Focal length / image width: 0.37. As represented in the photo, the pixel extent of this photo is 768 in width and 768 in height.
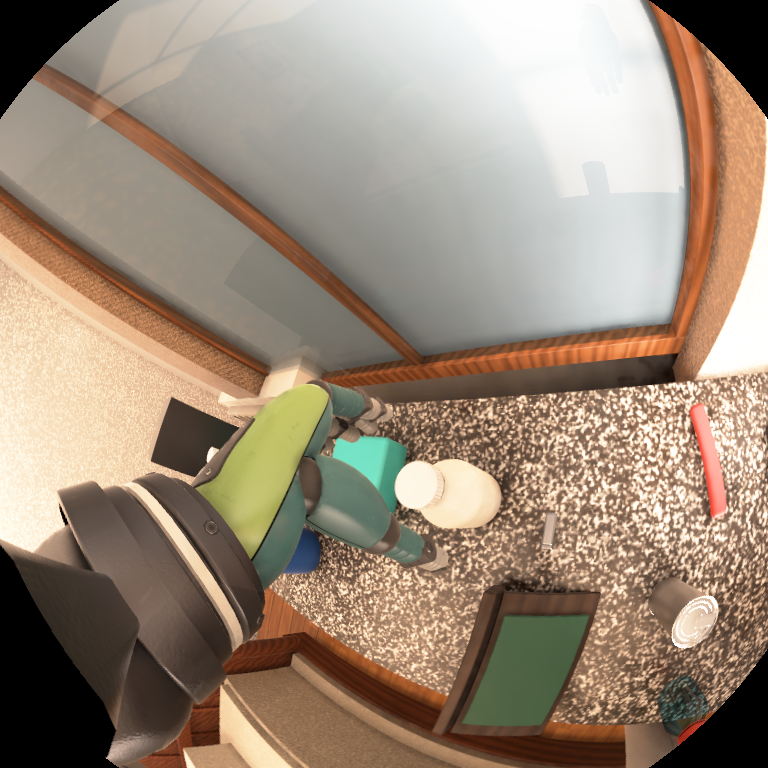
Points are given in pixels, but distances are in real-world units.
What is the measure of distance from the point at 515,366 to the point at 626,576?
0.401 meters

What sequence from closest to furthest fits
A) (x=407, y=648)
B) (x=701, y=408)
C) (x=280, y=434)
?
(x=280, y=434), (x=701, y=408), (x=407, y=648)

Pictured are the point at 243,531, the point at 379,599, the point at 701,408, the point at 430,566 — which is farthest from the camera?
the point at 379,599

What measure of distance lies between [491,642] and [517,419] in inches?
13.00

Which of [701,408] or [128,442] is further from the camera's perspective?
[128,442]

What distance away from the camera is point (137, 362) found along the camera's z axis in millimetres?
1189

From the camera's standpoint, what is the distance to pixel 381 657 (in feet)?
1.079

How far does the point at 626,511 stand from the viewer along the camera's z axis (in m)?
0.243

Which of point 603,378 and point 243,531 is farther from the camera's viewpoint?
point 603,378

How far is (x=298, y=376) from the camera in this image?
73.3 cm

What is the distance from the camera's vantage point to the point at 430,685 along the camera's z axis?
259 millimetres

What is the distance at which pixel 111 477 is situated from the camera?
3.229 ft

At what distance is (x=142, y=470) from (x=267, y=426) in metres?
1.785

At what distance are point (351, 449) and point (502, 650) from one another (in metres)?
0.410

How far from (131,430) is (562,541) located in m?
1.882

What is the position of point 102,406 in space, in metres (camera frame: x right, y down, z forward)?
(-1.562, 0.125, 0.997)

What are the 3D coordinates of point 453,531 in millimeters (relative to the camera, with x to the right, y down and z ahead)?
(108, 229, 387)

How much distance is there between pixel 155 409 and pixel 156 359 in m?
0.308

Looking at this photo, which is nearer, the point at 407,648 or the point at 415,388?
the point at 407,648

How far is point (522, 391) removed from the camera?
66.4 centimetres

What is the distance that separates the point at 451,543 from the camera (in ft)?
1.244

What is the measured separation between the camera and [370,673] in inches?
36.03

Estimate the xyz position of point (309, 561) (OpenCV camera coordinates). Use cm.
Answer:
(-15.3, 36.4, 48.4)
